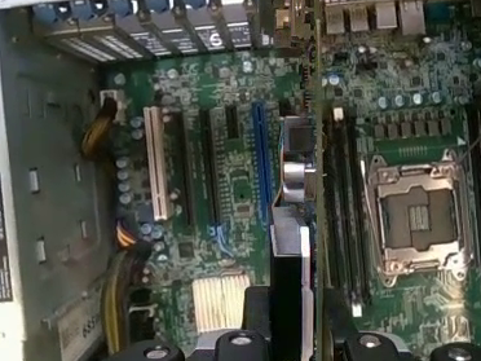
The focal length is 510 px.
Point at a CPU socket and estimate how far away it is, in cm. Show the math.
Location: (416, 205)
Opposite edges: (413, 165), (423, 269)
Apparent size = √((423 - 413)² + (269 - 165)²) = 104 px
Physical size ≈ 8.1 cm
Distance from the camera = focal length · physical size / apparent size = 510 · 8.1 / 104 = 39.7 cm
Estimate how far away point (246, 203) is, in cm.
39.7
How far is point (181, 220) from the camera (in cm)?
39.7
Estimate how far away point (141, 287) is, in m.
0.399
